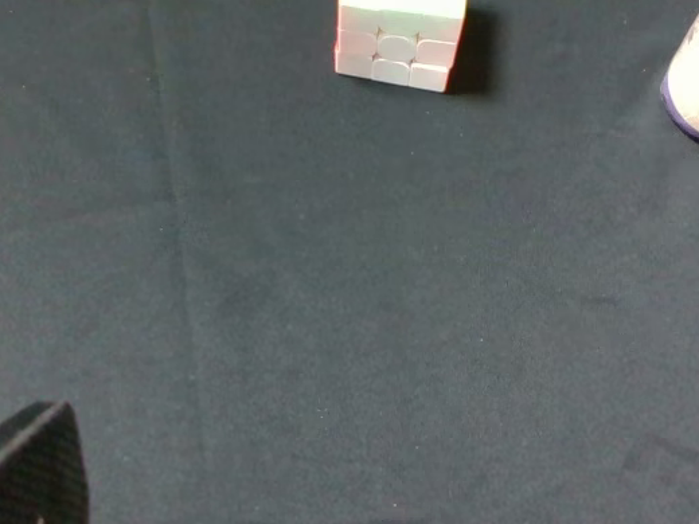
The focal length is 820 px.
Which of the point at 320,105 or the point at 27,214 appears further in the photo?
the point at 320,105

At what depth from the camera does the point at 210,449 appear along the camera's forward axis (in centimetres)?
32.7

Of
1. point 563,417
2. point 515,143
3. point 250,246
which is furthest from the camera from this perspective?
point 515,143

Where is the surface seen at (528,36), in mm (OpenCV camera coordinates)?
(91, -114, 411)

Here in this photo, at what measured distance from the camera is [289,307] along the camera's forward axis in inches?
13.80

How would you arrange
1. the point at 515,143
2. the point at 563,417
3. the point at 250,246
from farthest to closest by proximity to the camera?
the point at 515,143 → the point at 250,246 → the point at 563,417

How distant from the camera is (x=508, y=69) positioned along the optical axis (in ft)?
1.322

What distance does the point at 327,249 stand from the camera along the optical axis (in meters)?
0.362

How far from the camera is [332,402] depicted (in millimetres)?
336

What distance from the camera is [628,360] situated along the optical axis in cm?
34.7

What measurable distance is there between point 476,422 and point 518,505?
35 mm

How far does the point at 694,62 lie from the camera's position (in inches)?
14.43

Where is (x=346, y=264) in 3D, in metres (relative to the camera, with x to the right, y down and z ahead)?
(-0.001, 0.001, 0.359)

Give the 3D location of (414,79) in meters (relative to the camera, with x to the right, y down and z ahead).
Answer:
(0.031, -0.087, 0.390)

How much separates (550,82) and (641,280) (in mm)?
109

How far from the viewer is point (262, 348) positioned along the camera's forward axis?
34.3cm

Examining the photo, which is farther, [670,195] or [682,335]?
[670,195]

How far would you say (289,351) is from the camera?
0.343 m

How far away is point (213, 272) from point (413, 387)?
0.099 metres

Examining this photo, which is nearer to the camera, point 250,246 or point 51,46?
point 250,246

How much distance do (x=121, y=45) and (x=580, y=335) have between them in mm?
254

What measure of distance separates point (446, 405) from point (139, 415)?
4.85 inches

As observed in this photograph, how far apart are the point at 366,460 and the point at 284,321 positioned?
0.067 m
